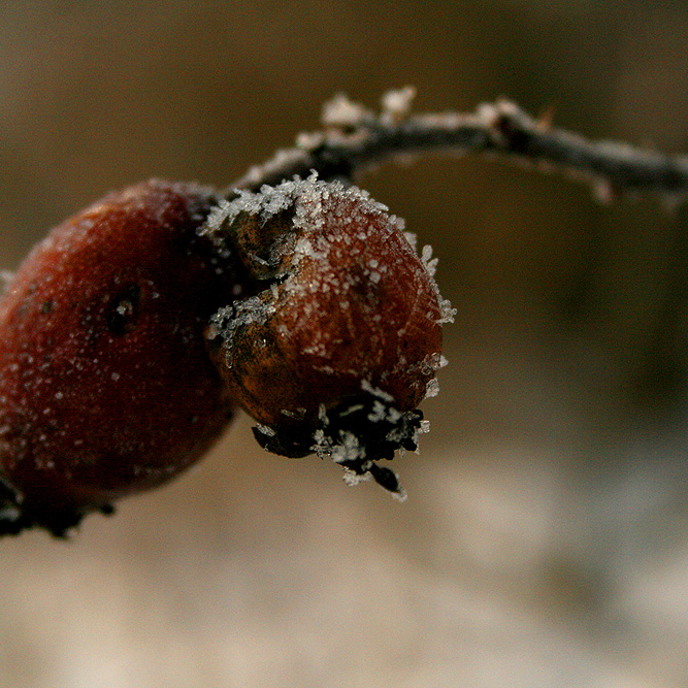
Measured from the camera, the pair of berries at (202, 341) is 4.5 cm away.
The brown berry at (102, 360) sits 4.4 cm from the camera.
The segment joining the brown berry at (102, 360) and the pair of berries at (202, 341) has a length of 0.5 cm.
